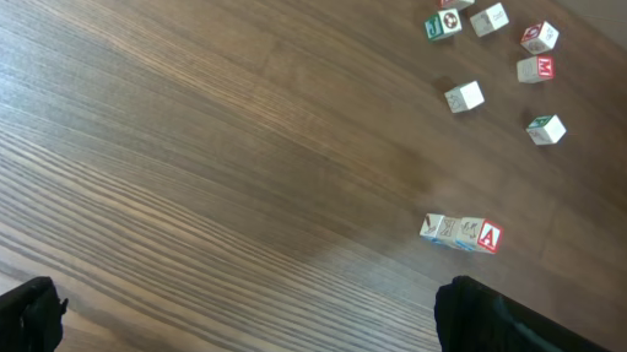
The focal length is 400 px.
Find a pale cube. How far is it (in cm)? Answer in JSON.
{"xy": [546, 130], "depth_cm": 54.7}
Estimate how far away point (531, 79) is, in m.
0.562
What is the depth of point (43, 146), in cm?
39.1
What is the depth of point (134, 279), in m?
0.406
